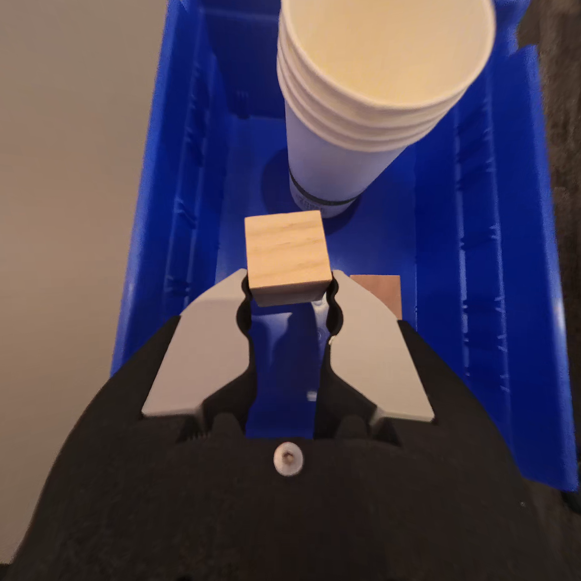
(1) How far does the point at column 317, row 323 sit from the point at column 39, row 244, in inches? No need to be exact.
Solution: I'd say 10 in.
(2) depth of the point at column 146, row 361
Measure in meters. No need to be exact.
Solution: Somewhere near 0.07 m.
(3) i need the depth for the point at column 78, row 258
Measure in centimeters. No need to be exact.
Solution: 21 cm.
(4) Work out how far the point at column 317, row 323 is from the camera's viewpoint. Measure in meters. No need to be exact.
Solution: 0.21 m or so.
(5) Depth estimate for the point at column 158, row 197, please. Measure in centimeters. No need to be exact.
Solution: 13 cm from the camera.
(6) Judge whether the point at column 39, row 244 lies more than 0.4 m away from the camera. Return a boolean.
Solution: false
